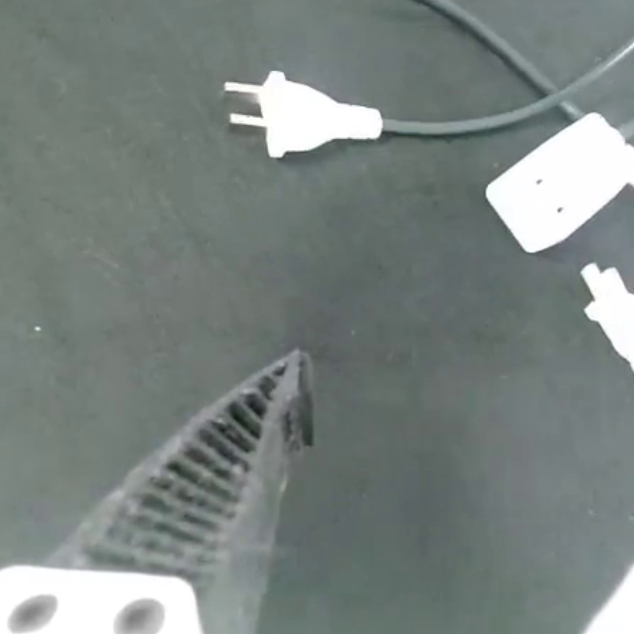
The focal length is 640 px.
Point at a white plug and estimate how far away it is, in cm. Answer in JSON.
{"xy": [299, 119], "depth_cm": 20.8}
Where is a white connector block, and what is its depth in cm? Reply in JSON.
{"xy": [555, 190], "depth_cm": 22.7}
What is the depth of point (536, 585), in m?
0.208
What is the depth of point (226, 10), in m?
0.211
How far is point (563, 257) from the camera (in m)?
0.231
